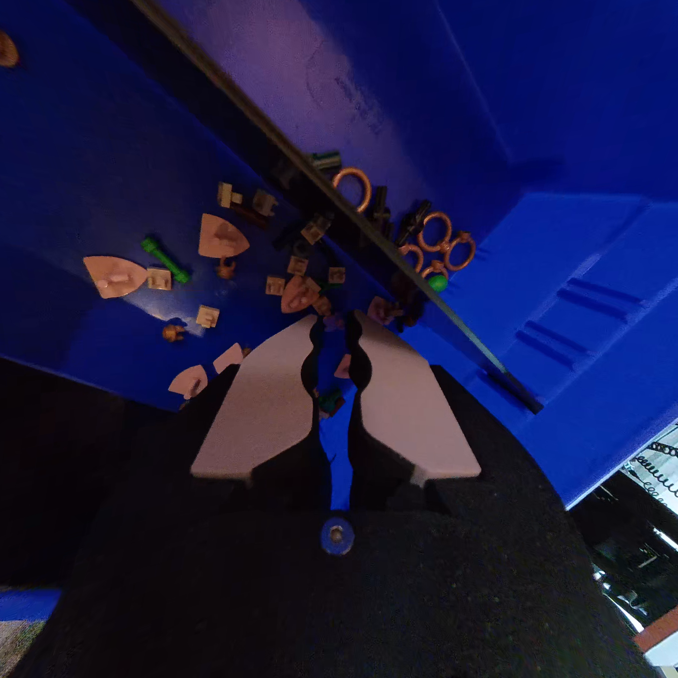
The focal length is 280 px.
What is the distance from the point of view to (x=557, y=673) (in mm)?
36

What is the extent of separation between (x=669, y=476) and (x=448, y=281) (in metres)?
2.665

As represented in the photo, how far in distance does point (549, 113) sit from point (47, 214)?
183mm

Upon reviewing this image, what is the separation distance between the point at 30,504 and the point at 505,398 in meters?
0.163

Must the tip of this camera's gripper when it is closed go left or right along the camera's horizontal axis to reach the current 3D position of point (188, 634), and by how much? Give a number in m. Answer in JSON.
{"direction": "left", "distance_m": 0.019}

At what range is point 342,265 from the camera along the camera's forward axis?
0.445 feet

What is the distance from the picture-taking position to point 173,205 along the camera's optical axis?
105 millimetres

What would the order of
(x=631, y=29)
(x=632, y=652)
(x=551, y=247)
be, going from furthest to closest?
(x=551, y=247)
(x=631, y=29)
(x=632, y=652)

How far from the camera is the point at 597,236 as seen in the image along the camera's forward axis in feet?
0.385

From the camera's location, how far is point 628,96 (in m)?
0.088

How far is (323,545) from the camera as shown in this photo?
4.9 centimetres

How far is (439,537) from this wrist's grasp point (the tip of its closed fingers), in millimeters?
106

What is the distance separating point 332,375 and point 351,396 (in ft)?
0.062

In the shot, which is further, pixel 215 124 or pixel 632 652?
pixel 215 124

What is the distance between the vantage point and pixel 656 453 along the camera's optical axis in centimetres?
177.8

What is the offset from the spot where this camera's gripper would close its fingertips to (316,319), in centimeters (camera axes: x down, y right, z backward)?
(0.2, -0.8, 2.5)

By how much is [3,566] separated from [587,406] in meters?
0.174

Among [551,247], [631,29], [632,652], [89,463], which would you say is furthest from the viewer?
[551,247]

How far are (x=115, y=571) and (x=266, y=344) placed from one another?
6.8cm

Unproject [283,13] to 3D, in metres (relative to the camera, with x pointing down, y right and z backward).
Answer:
(-0.104, -0.018, -0.091)

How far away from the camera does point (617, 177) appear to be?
112 mm

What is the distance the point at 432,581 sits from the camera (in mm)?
44

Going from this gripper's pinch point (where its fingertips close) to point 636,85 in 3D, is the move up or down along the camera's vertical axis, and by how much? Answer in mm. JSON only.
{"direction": "up", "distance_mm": 65}

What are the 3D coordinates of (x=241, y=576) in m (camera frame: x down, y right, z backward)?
(0.037, -0.015, -0.045)

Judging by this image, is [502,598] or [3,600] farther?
[3,600]

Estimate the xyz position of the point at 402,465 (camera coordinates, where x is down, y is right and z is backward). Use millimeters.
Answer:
(29, 14, -65)
